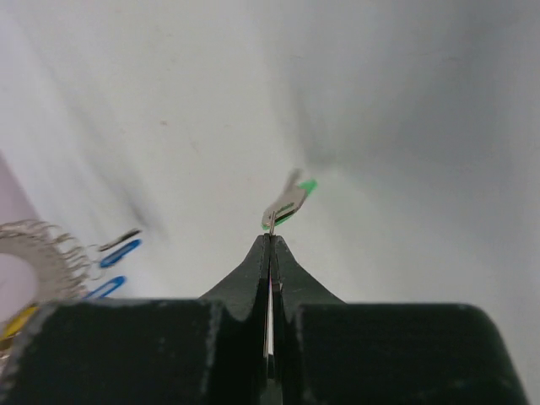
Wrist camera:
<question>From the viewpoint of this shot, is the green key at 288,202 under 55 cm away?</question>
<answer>Yes</answer>
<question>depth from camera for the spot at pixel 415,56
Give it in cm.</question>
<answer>14.2 cm</answer>
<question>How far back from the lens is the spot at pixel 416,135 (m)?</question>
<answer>0.156 m</answer>
